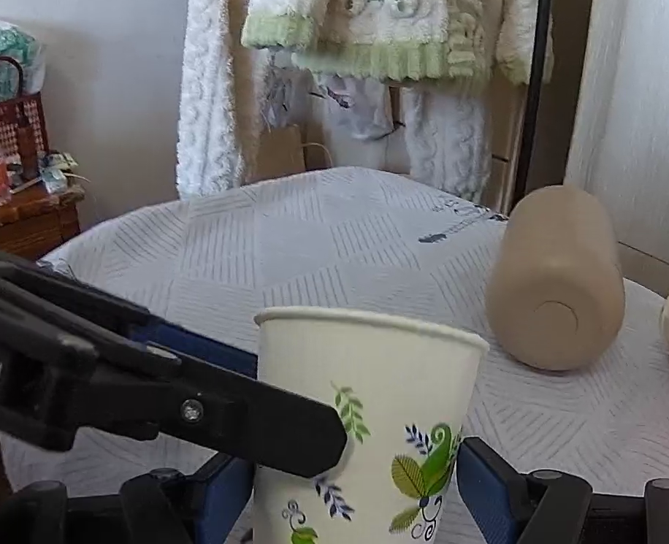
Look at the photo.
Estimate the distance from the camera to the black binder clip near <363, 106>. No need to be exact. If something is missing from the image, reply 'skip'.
skip
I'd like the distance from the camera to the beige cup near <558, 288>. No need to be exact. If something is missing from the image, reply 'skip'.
roughly 25 centimeters
